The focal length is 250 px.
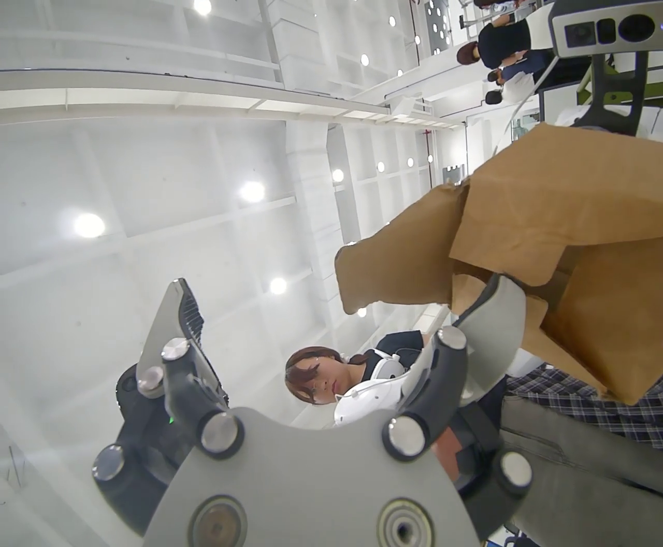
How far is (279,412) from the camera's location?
410.9 cm

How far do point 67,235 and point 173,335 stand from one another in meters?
3.374

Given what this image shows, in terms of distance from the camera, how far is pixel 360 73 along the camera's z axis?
14.264 feet

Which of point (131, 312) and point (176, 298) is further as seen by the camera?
point (131, 312)

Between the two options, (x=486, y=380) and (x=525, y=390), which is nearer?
(x=486, y=380)

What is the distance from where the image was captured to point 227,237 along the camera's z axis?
11.095ft

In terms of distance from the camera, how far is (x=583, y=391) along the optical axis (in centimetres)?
42.9

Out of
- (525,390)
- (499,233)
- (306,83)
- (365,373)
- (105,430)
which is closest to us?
(499,233)

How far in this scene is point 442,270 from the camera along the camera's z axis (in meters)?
0.119

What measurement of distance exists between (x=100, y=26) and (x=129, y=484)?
413.0 centimetres

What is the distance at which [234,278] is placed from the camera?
137.16 inches

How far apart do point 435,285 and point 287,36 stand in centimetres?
464.2

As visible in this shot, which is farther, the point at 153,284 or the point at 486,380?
the point at 153,284

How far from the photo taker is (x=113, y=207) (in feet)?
8.335

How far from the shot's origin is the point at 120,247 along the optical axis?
2.609m

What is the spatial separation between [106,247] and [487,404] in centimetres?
337.0

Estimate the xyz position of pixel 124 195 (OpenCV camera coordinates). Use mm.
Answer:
(-2186, -757, 2626)

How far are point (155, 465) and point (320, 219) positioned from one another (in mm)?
4218

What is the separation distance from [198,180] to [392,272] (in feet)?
11.584

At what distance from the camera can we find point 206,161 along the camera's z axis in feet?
10.234

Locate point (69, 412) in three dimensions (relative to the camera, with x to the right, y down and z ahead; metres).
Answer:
(-2.777, 1.627, 2.470)

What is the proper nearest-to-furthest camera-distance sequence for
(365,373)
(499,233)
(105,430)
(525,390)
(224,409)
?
1. (224,409)
2. (499,233)
3. (525,390)
4. (365,373)
5. (105,430)

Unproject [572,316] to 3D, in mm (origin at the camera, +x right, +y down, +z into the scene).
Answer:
(101, 21, 92)
